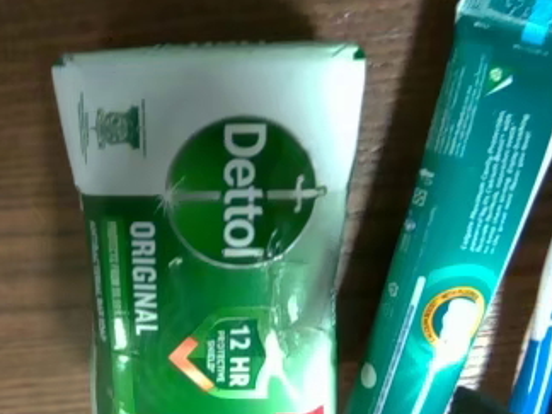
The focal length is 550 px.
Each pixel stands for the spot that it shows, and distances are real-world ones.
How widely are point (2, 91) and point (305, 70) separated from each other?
0.230 ft

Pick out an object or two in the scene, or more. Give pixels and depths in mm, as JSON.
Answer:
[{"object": "green Dettol soap bar", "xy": [212, 290], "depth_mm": 107}, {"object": "green toothpaste tube", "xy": [467, 246], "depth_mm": 126}]

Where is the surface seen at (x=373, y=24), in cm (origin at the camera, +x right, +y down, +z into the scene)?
(2.1, -4.0, 12.7)

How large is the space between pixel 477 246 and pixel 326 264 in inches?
1.46

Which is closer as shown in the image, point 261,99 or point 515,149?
point 261,99

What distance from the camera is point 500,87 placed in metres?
0.123

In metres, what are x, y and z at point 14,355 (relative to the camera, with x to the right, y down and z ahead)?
(-0.070, 0.040, 0.138)

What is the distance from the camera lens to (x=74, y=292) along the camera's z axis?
0.136m

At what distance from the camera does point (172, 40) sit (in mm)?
122

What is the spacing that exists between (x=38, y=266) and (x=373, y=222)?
8.4 centimetres

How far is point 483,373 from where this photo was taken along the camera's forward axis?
6.18 inches

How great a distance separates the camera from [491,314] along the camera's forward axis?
0.151 m

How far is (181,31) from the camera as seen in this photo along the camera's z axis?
0.121 metres

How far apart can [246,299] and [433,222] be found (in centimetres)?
4.6

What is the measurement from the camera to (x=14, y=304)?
134mm

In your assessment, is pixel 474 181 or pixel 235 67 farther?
pixel 474 181

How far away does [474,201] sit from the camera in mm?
125

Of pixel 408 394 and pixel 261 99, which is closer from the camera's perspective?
pixel 261 99
